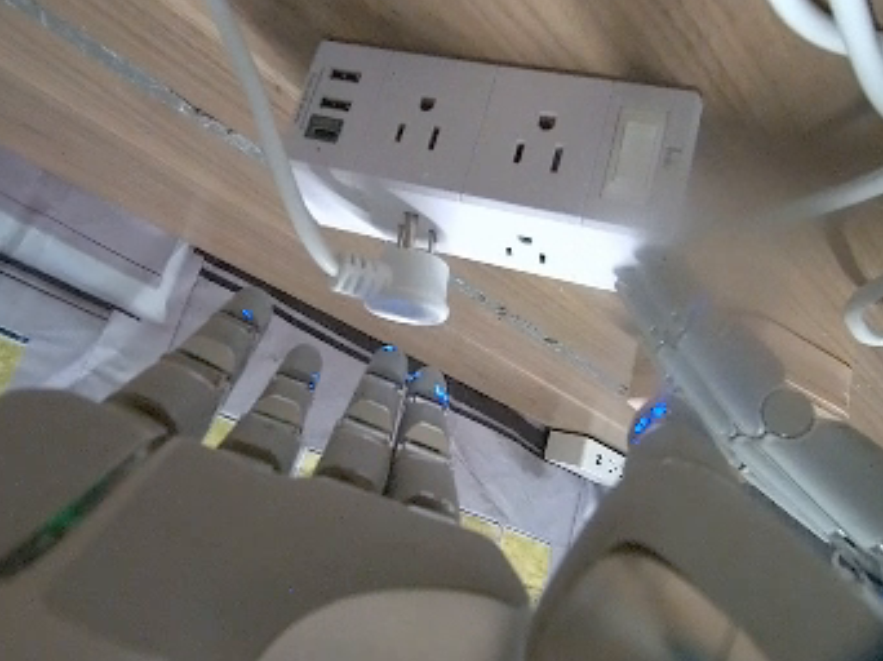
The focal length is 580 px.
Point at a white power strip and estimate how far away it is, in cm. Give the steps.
Pixel: (535, 161)
Edge pixels: (287, 138), (683, 195)
Size in the image = √((683 − 287)² + (195 − 138)²) = 400 px
Physical size ≈ 13.9 cm
Depth = focal length × physical size ÷ size in the image = 580 × 13.9 ÷ 400 = 20.2 cm
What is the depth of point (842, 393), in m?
0.357
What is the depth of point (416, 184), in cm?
20.1
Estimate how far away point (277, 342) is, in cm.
61.4
